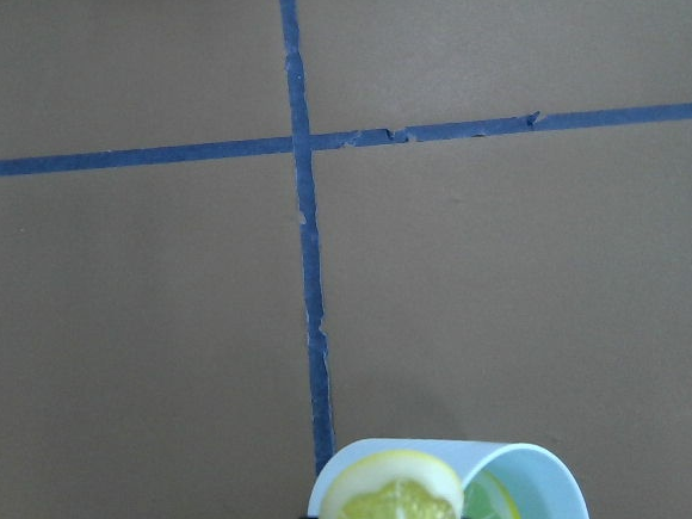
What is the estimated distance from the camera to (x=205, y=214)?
0.948 ft

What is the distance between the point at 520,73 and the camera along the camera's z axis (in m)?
0.315

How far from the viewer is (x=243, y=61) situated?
1.032 ft

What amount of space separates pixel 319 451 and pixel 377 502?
12.3 centimetres

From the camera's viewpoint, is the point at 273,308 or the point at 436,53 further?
the point at 436,53

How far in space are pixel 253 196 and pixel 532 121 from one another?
0.523 ft

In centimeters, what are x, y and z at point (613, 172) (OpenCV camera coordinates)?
(14.5, -4.7, 29.9)

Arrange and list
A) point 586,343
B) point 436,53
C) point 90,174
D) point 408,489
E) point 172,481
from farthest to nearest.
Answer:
point 436,53 > point 90,174 > point 586,343 > point 172,481 > point 408,489

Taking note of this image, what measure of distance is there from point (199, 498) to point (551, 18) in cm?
32.3

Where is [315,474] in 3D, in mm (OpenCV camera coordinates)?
(-14, 99, 255)

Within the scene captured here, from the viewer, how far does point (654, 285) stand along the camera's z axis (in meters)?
0.282

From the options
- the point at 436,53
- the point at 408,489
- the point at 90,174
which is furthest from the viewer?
the point at 436,53

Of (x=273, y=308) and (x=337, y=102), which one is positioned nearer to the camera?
(x=273, y=308)

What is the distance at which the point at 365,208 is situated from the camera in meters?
0.291

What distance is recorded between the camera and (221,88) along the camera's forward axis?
309 mm

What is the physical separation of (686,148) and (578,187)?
0.068 m

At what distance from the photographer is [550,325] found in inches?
10.87

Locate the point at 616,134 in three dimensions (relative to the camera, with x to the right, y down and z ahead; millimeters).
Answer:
(149, -69, 306)

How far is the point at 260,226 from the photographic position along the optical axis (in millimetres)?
287

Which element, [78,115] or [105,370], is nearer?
[105,370]

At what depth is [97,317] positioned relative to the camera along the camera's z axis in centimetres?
27.3

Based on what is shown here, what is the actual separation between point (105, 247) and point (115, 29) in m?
0.134

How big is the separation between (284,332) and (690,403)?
0.198 metres
